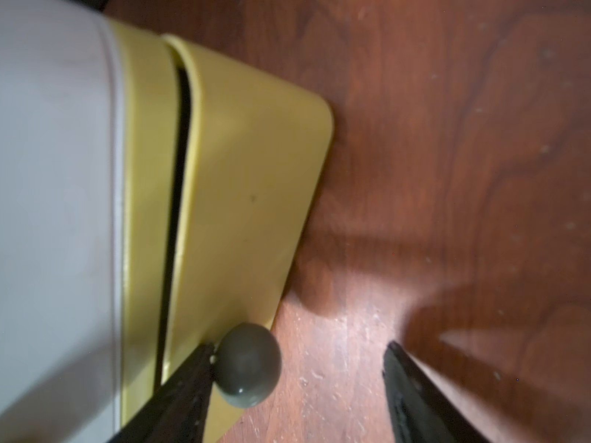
Operator: Identify whichever of the surface at (276,377) and the barely-open yellow drawer at pixel (248,172) lies farther from the camera.
Robot: surface at (276,377)
Operator: Identify whichever of the surface at (571,32) and the surface at (159,367) lies farther from the camera.
Robot: surface at (159,367)
Operator: how far away is the surface at (518,120) from the camera in this shot
In mm, please. Number only.
Robot: 68
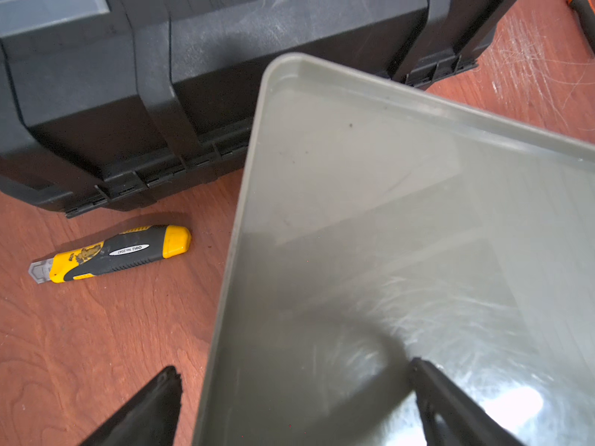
Operator: Identify whichever of the surface at (452,350) and the utility knife at pixel (109,255) lies farther from the camera.
Robot: utility knife at pixel (109,255)
Operator: Identify whichever of the surface at (151,114) and the surface at (433,34) lies farther from the camera.
Robot: surface at (433,34)
Operator: how far away is the surface at (124,190) from the camera in this shot
In mm, please. Number only.
Robot: 183
